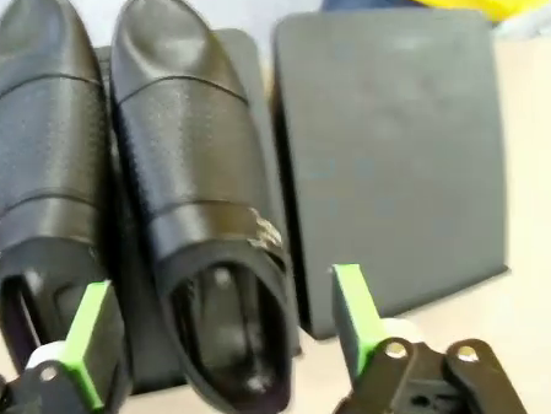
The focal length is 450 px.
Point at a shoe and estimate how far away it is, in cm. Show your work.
Pixel: (183, 122)
Opposite edges: (142, 222), (266, 191)
Span in pixels = √((266 − 142)² + (222 − 191)²) = 128 px
True span ≈ 7.1 cm
Depth = focal length × true span / span in pixels = 450 × 7.1 / 128 = 25.0 cm
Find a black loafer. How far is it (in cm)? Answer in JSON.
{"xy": [41, 177], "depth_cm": 21.3}
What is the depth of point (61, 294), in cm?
26.1
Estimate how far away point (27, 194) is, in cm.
21.1
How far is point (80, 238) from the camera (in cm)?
20.4
